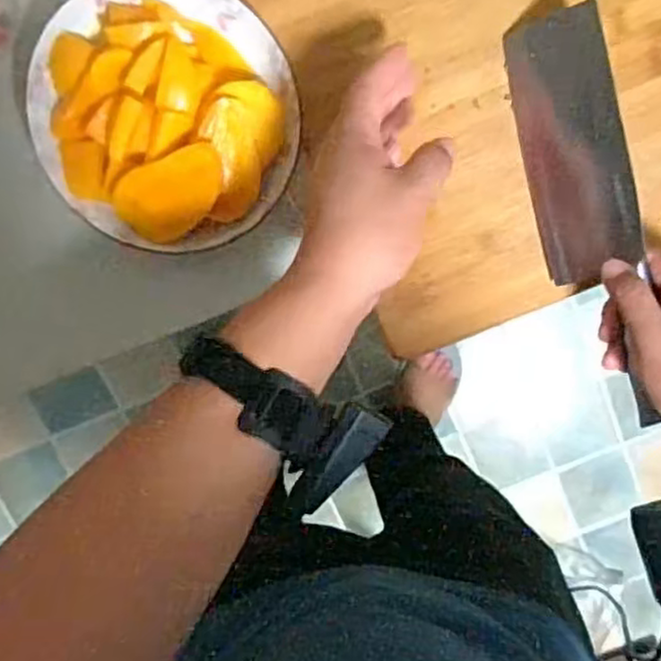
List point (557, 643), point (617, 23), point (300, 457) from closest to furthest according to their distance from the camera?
point (300, 457), point (617, 23), point (557, 643)

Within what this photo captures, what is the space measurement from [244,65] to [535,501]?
1.124 meters

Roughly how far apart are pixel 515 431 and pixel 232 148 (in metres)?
1.040

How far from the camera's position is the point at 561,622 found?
563 millimetres

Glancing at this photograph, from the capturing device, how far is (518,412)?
4.482 feet

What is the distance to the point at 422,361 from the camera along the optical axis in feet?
4.308

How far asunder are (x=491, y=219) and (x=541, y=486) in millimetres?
1007

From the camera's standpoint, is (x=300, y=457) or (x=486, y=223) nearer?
(x=300, y=457)

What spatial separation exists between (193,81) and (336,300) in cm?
20.2

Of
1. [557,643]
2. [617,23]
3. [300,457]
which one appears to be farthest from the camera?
[557,643]

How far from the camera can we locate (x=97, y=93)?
0.501m

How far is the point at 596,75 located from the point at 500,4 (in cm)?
8.5

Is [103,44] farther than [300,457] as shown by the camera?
Yes

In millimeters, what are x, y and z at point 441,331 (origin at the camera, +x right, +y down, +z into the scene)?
(86, 2, 509)

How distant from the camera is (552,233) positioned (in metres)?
0.499

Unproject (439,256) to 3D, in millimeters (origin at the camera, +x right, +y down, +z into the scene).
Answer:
(83, -52, 504)

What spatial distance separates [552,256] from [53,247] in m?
0.386

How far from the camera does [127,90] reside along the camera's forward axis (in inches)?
18.93

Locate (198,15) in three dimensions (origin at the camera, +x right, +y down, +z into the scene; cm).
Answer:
(-8.2, -20.8, 50.2)

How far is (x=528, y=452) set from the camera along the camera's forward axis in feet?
4.494

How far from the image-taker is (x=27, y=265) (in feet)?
1.931

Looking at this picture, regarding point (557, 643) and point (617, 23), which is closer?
point (617, 23)

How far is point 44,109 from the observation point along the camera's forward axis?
51.8cm
